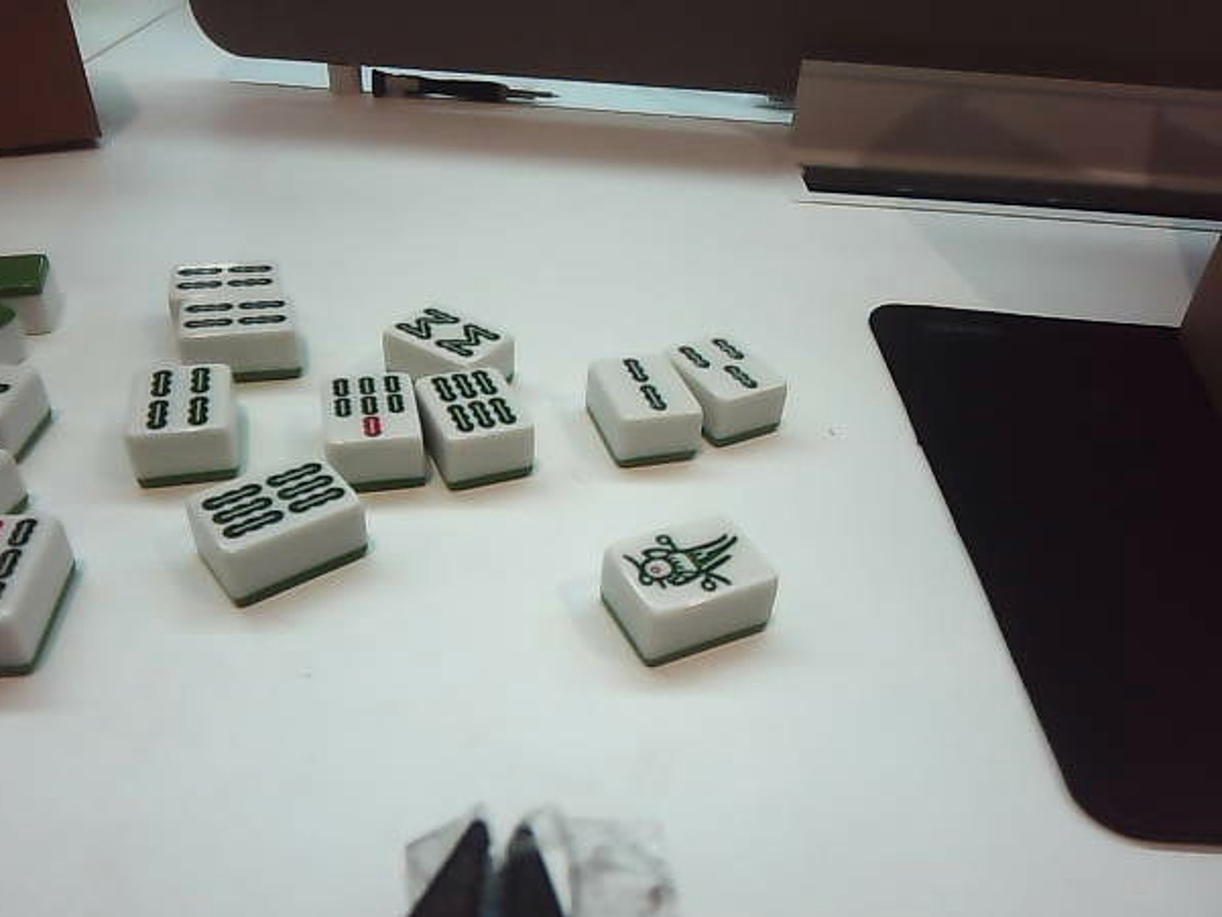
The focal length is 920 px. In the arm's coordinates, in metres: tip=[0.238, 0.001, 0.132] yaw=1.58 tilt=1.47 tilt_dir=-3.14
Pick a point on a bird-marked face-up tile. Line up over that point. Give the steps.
Bird-marked face-up tile: at (686, 586)
Going straight down, the gripper lands: below the image
Offset right in the image ≈ 0.039 m
Offset up in the image ≈ 0.145 m
Image right, in the arm's axes = (cos(yaw), sin(yaw)) = (cos(1.58), sin(1.58)) = (-0.009, 1.000)
Image up, in the arm's axes = (-sin(yaw), cos(yaw)) = (-1.000, -0.009)
Move = offset right · image right + offset up · image up = 0.039 · (-0.009, 1.000) + 0.145 · (-1.000, -0.009) = (-0.145, 0.038) m
New position = tip + move = (0.238, 0.001) + (-0.145, 0.038) = (0.093, 0.039) m
Distance to move = √((-0.145)² + 0.038²) = 0.150 m
Lined up before the move (within 0.02 m)? 0.150 ≥ 0.02, so no
